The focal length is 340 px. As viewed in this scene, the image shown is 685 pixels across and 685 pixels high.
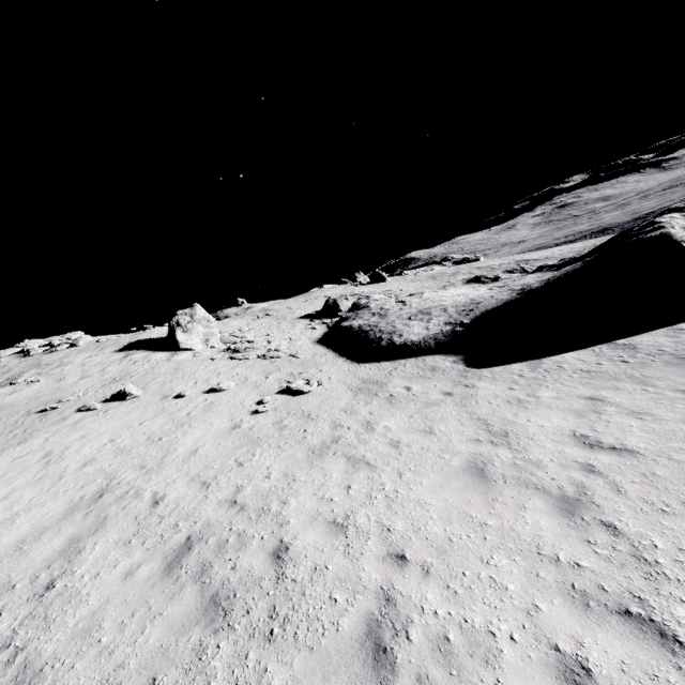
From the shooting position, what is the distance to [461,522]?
5.69m

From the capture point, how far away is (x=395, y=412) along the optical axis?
11281mm

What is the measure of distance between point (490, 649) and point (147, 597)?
16.5ft

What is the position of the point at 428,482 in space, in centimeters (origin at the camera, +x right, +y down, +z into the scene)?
(177, 286, 702)

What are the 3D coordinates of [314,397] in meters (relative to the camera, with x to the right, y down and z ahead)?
(-1.18, 2.29, 14.20)

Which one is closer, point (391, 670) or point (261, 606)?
point (391, 670)

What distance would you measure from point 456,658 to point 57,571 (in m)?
7.14

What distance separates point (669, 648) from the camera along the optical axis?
3408mm

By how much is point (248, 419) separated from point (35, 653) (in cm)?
816

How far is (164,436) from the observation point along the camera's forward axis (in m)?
12.0

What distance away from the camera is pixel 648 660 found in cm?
334

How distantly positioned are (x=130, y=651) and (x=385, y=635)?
11.2 ft

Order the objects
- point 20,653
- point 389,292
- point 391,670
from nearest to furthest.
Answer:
1. point 391,670
2. point 20,653
3. point 389,292

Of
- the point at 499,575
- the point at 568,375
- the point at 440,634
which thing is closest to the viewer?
the point at 440,634

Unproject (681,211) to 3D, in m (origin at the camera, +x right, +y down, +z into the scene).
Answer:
(18.41, -7.12, 18.61)

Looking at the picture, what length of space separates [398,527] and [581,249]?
52.6 m

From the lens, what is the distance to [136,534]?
705cm

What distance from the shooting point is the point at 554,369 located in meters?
13.0

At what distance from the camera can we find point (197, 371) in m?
19.3

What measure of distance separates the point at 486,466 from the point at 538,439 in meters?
1.75

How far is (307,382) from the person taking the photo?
51.0ft

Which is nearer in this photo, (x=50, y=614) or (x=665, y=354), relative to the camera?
(x=50, y=614)

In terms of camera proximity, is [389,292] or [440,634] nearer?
[440,634]
